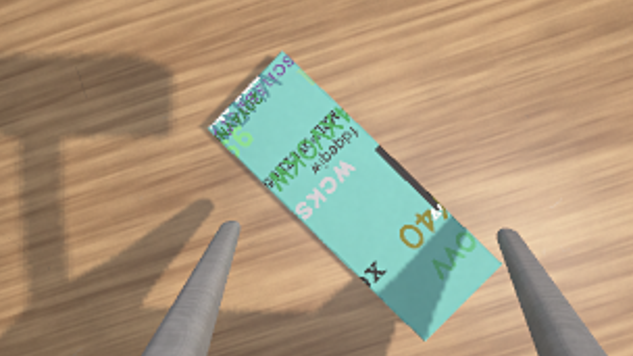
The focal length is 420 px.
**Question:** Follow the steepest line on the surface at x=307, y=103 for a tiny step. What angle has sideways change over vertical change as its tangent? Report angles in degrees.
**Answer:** 90 deg

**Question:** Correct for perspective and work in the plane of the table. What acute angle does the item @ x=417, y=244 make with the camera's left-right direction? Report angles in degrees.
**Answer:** 44 deg

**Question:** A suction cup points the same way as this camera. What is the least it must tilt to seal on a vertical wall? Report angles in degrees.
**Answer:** 86 deg

